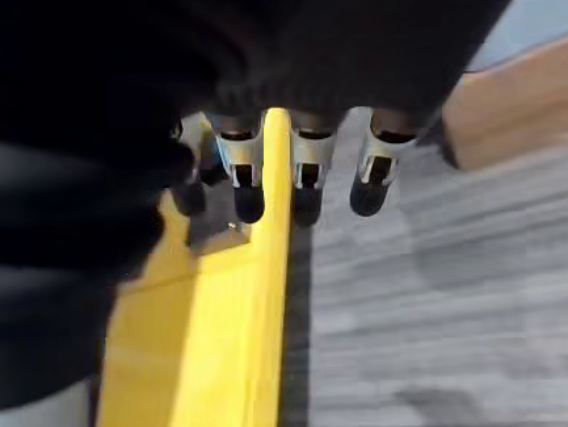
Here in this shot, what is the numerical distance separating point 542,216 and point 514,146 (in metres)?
0.121

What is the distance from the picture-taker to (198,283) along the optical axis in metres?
0.593

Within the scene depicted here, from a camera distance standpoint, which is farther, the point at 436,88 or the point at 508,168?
the point at 508,168

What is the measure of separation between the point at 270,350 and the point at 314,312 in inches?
8.32

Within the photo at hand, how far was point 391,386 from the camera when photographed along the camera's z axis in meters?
0.591

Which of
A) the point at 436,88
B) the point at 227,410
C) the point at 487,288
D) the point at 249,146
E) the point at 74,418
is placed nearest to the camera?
the point at 74,418

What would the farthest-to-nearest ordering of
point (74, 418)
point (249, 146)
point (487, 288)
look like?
point (487, 288), point (249, 146), point (74, 418)

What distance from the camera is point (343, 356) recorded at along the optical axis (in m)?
0.638

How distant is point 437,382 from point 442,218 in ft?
0.841

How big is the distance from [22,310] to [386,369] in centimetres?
62.2

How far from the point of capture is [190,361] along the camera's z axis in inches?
20.64

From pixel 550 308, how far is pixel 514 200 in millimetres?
168

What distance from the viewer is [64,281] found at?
0.057m

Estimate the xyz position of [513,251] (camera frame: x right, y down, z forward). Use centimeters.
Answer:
(32.8, 5.7, 61.9)

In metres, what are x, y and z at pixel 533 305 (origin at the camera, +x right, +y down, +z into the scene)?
(0.335, 0.126, 0.576)

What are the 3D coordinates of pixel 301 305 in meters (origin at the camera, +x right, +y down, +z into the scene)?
(0.029, 0.162, 0.719)

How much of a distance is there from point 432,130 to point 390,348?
1.307ft

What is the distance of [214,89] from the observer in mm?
87

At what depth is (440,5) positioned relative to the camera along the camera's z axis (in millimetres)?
85

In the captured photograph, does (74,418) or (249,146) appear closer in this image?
(74,418)

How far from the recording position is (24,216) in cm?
5.2

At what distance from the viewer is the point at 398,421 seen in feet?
1.866
